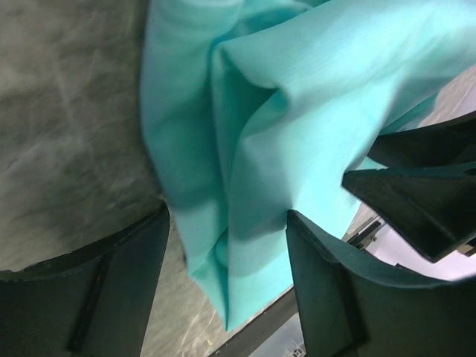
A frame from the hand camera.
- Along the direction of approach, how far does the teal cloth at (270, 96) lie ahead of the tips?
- 0.4 inches
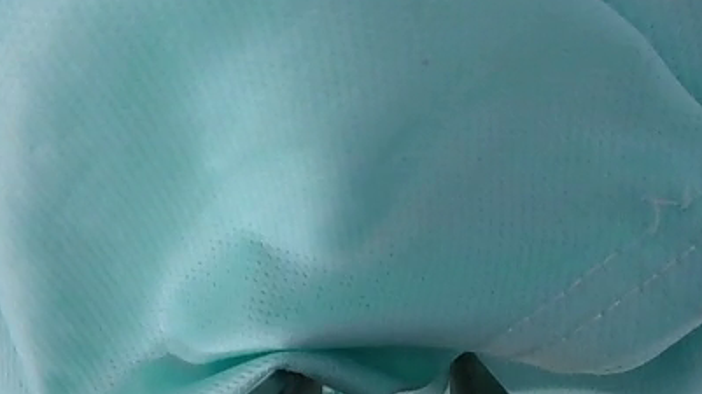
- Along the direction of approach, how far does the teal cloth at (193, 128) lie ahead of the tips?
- 0.6 inches
